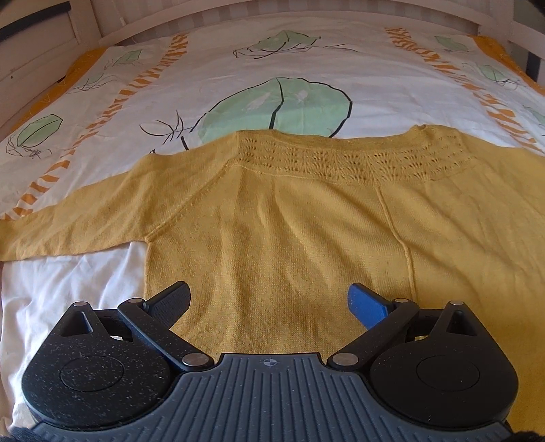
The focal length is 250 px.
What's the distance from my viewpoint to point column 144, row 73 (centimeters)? Around 62.7 centimeters.
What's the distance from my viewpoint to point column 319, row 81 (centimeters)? Around 38.5 centimeters.
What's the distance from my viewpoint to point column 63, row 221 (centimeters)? Around 25.0 centimeters.
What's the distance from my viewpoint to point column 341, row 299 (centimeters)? Around 15.3 centimeters.
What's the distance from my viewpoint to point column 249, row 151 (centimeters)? Around 27.9 centimeters.
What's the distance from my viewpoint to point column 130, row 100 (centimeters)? Around 49.9 centimeters.
